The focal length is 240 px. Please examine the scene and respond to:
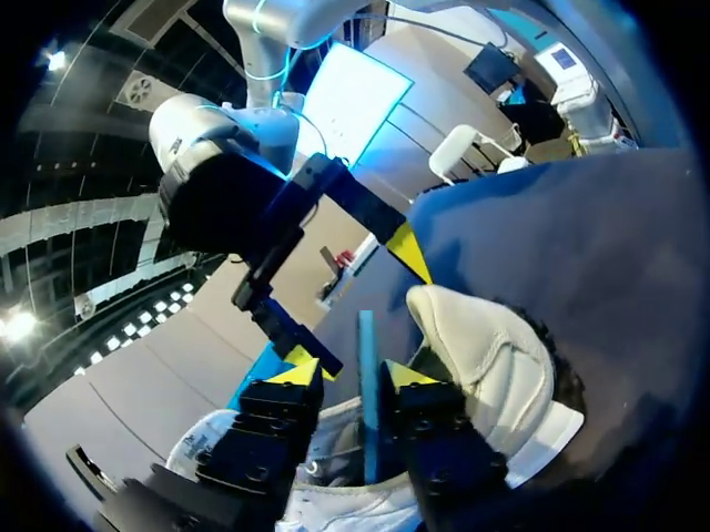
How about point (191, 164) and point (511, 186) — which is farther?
point (511, 186)

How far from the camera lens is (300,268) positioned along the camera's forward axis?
2.488 metres

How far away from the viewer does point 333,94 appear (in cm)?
139.3

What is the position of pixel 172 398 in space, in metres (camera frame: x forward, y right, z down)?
(1.249, -1.450, 1.023)

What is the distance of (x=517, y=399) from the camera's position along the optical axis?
2.55 inches

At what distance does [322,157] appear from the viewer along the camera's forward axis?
0.450 feet

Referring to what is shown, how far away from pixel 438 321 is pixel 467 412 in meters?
0.038

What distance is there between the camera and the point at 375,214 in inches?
5.36

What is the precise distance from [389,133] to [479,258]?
194.6 centimetres

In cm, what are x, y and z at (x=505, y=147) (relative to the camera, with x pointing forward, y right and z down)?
(131.2, 114.5, -92.9)

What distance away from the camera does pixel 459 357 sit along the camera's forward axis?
0.073 m

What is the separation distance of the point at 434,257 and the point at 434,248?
3.3cm

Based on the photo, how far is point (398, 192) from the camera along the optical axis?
1.996m

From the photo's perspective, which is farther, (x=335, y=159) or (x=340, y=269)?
(x=340, y=269)

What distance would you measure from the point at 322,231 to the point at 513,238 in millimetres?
2190

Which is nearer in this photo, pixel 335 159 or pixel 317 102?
pixel 335 159

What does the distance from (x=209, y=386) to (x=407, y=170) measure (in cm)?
264.5

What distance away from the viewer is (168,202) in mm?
90

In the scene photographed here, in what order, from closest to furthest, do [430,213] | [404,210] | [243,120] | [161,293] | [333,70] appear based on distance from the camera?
1. [243,120]
2. [430,213]
3. [333,70]
4. [404,210]
5. [161,293]

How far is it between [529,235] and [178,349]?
248.3 centimetres

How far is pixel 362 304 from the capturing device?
64.2 centimetres

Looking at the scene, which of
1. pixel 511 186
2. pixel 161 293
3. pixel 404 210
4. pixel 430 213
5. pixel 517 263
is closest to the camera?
pixel 517 263

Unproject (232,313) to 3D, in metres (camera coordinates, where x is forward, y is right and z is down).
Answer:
(2.368, -1.361, 0.473)
